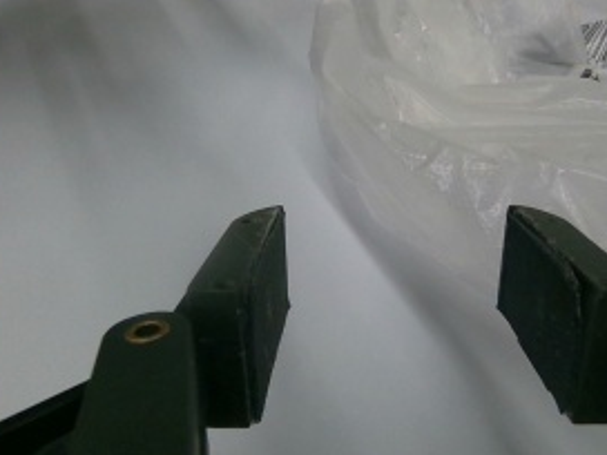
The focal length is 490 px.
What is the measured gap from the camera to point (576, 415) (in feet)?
0.239

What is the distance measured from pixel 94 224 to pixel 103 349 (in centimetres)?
15.6

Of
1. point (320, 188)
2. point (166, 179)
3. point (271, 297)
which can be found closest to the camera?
point (271, 297)

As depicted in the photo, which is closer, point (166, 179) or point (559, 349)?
point (559, 349)

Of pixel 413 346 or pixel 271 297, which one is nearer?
pixel 271 297

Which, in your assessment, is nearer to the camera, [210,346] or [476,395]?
[210,346]

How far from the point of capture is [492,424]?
129mm

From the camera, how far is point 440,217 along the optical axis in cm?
16.4

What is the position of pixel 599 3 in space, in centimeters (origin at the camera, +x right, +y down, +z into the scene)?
(12.1, -9.2, 18.3)

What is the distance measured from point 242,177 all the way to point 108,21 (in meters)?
0.154

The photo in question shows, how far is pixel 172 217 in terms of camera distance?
202 mm

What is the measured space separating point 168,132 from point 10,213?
0.254 feet

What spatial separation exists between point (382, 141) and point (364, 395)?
0.292ft

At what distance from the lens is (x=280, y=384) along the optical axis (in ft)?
0.507

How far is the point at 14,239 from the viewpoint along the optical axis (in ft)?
0.729

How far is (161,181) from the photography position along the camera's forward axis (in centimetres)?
21.3

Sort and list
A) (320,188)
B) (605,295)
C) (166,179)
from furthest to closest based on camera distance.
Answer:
(166,179) > (320,188) > (605,295)

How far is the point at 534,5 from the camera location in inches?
7.14

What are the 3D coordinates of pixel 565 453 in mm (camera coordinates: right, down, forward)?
(69, 60, 120)

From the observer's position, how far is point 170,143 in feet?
0.730

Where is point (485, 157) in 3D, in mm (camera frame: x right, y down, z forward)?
(64, -25, 163)

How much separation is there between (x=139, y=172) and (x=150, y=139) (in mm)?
18

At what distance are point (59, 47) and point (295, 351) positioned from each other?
9.11 inches
